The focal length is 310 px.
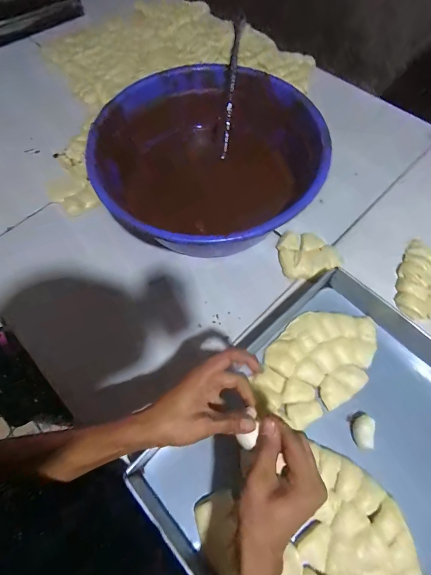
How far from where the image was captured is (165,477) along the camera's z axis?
467mm

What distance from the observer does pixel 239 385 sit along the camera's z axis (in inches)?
13.58

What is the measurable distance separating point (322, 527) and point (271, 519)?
223mm

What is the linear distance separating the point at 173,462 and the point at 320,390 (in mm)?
255

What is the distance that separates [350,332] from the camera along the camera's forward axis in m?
0.527

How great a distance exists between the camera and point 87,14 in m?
0.959

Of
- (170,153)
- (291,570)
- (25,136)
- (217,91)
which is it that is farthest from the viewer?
(25,136)

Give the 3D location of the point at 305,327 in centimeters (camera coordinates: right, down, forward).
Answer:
(15.4, 6.9, 53.4)

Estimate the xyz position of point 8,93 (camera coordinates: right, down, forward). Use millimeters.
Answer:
(-676, -633, 1014)

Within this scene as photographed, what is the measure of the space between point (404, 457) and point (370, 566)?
0.242 meters

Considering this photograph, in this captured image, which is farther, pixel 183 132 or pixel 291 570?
pixel 183 132

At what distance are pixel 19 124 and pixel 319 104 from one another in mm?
1050

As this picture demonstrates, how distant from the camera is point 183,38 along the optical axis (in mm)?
923

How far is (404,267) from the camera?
588 millimetres

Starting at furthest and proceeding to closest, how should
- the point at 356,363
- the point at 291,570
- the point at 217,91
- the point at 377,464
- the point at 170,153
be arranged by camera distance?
the point at 170,153 > the point at 217,91 > the point at 377,464 > the point at 356,363 > the point at 291,570

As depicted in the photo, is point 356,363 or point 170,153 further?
point 170,153

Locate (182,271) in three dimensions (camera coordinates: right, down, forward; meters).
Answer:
(-0.070, -0.035, 0.660)

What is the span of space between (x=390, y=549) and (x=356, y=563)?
4.9cm

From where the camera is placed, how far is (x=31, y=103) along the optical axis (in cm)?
110.2

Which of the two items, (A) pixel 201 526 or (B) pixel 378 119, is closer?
(A) pixel 201 526

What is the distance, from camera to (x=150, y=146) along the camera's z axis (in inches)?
29.09

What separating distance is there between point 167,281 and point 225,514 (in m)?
0.421

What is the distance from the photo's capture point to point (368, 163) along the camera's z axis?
68.2cm
